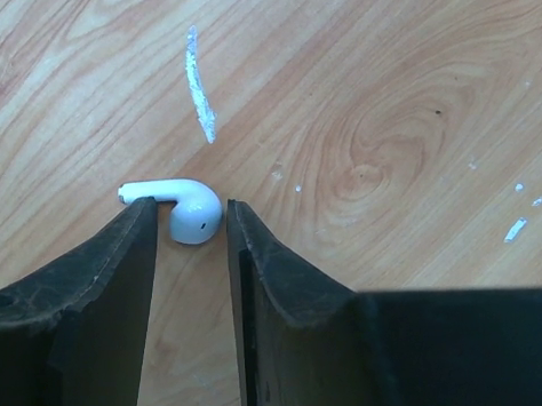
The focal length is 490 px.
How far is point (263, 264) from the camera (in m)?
0.092
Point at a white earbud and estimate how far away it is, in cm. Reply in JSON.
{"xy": [194, 215], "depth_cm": 14.7}
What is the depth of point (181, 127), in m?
0.150
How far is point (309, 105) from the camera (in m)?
0.148
